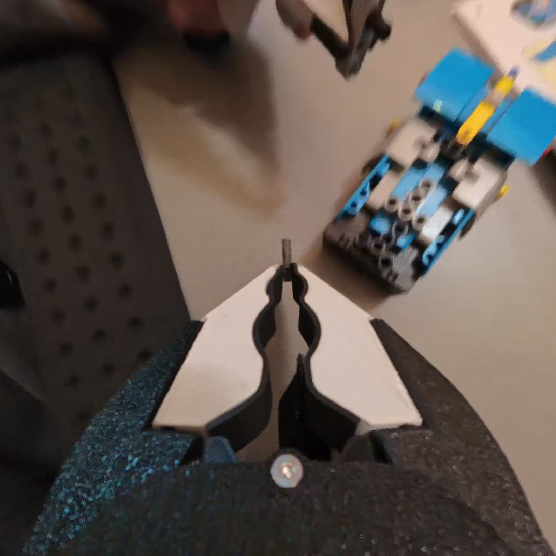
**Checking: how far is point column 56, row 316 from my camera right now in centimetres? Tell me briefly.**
The camera is 17.9 centimeters from point column 56, row 316.

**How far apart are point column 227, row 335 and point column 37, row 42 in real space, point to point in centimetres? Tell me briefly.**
Looks like 26.5 centimeters.

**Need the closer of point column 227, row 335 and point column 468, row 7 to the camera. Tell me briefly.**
Point column 227, row 335.

